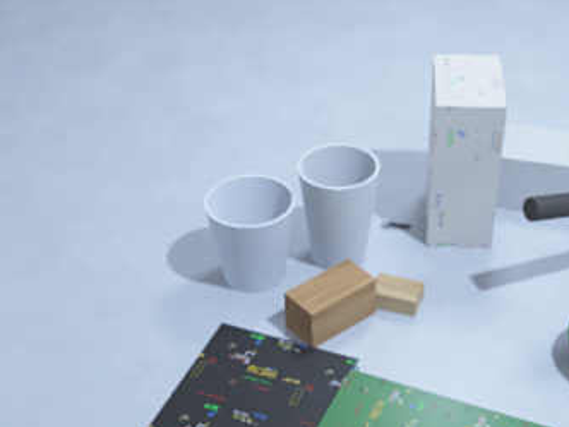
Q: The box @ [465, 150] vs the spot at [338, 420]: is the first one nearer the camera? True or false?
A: False
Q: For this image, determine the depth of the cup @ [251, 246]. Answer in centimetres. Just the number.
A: 94.5
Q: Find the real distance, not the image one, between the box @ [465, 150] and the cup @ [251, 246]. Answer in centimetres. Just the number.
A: 22.1
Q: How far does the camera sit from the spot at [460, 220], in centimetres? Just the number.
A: 101.6
